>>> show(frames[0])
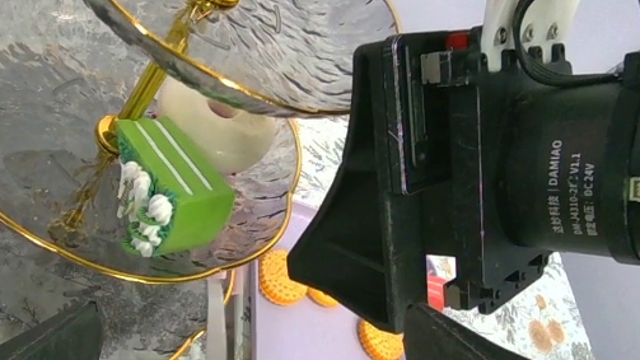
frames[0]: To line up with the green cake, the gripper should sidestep left.
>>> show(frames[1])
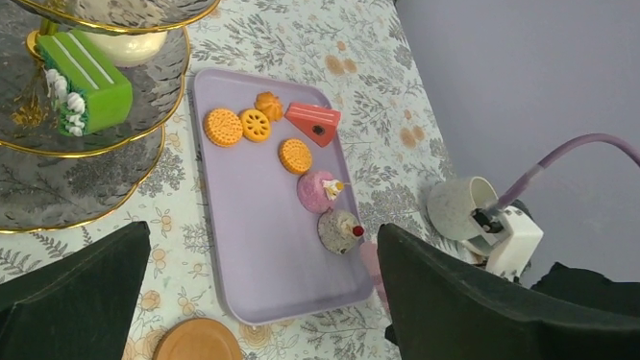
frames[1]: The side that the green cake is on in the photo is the left.
